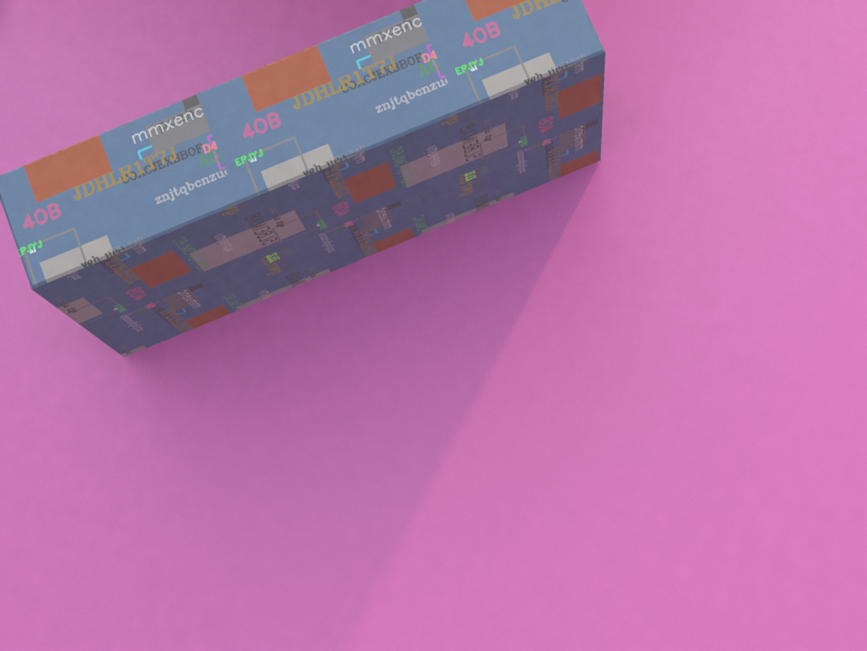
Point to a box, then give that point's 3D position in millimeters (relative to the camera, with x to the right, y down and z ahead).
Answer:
[308,165], at (-36, -46, 458)

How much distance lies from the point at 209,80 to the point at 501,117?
0.14 m

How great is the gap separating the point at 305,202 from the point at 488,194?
8.4 cm

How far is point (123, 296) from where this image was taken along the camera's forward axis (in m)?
0.49

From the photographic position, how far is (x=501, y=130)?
0.48m

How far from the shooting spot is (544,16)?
1.514 feet

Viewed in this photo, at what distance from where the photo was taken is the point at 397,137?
18.03 inches

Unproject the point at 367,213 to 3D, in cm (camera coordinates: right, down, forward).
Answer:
(-2.1, -3.6, 50.9)

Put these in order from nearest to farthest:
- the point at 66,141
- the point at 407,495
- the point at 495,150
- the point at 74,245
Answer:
the point at 74,245
the point at 495,150
the point at 407,495
the point at 66,141

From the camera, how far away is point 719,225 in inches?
21.42

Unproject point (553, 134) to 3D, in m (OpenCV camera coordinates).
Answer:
(0.038, -0.061, 0.507)

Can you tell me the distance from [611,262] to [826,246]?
0.07m

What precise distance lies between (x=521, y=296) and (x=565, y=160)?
0.159ft

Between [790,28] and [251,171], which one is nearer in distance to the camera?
[251,171]

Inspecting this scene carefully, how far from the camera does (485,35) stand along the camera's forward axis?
1.515 ft

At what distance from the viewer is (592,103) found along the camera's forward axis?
495 mm

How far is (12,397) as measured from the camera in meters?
0.55

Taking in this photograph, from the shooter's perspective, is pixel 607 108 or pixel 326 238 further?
pixel 607 108
